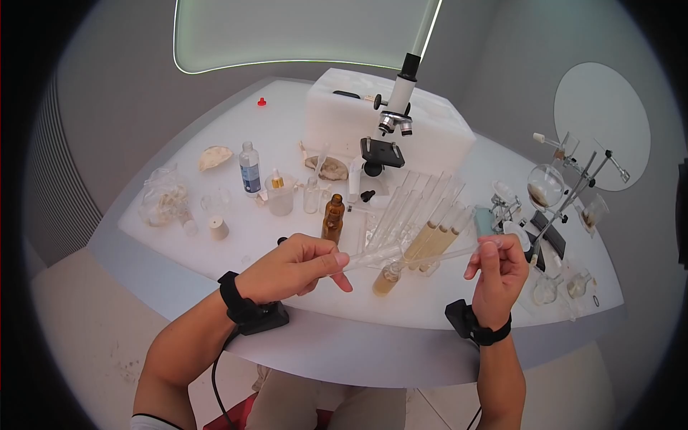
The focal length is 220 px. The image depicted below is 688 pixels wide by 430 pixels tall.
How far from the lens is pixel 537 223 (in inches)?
22.94

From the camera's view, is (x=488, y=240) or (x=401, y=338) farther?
(x=401, y=338)

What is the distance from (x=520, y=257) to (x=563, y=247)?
2.130ft

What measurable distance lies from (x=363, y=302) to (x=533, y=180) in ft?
1.531

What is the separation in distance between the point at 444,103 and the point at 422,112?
0.551ft

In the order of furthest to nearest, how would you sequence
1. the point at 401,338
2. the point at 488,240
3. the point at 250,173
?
the point at 250,173 → the point at 401,338 → the point at 488,240

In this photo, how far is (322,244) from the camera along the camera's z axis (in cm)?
25.6

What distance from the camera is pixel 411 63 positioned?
0.307 meters

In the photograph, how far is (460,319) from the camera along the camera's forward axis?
27.1cm

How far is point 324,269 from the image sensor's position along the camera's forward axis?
0.222 meters

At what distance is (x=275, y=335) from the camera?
258 millimetres

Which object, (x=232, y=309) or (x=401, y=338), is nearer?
(x=232, y=309)

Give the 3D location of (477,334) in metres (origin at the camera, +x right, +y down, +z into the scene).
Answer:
(0.161, 0.163, 0.235)

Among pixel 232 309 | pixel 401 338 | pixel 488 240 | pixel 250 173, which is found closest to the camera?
pixel 232 309

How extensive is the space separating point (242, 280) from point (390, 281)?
19.6cm

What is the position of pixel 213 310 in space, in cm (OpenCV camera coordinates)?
(-15.8, 10.5, 18.5)

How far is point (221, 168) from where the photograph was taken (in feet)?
1.367

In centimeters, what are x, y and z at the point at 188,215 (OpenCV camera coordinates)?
(-30.8, 0.2, 31.4)

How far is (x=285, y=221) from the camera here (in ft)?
1.275

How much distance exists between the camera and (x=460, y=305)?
0.278 m

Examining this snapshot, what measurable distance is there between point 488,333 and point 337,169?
0.433 m

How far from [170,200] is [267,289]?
31.6 cm
